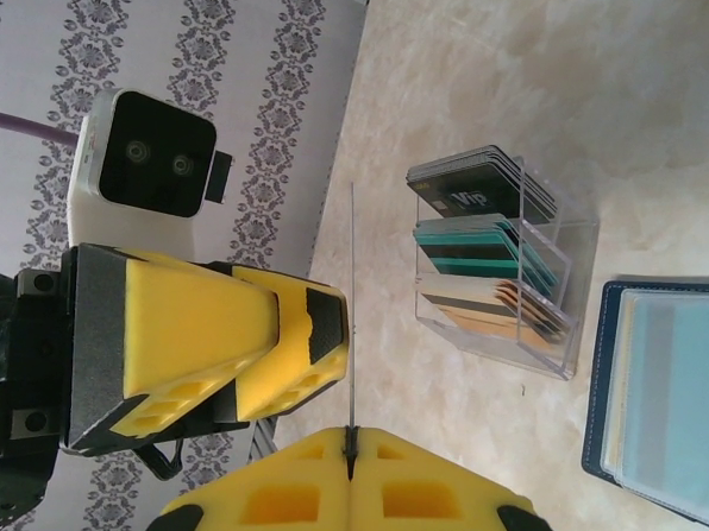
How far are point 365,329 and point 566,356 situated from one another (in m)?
0.26

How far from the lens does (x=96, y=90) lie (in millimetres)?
627

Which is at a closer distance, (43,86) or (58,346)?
(58,346)

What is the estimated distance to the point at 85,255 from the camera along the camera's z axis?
134 millimetres

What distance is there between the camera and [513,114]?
0.36m

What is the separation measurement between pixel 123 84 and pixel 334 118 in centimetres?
31.3

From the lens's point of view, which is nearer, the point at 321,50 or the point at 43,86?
the point at 43,86

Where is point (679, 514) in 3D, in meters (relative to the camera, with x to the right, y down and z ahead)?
(0.145, 0.112, 0.205)

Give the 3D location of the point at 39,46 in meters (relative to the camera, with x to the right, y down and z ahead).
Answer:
(-0.403, -0.280, 0.595)

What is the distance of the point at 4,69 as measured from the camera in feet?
1.91

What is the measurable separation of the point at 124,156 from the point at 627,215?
252mm

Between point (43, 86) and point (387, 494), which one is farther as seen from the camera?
point (43, 86)

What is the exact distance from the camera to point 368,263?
1.728ft

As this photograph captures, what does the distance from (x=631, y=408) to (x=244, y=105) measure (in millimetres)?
650

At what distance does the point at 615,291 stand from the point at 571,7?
206 mm

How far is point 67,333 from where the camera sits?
150mm

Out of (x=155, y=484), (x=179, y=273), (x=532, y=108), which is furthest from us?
(x=155, y=484)

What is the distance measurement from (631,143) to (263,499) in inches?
11.02

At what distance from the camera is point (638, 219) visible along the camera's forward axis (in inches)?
9.97

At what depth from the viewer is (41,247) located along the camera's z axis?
614 mm

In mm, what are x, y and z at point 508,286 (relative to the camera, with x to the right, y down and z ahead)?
(84, 12, 255)

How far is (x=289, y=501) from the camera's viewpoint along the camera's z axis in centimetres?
7.1

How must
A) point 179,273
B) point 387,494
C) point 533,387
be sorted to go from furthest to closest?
point 533,387
point 179,273
point 387,494
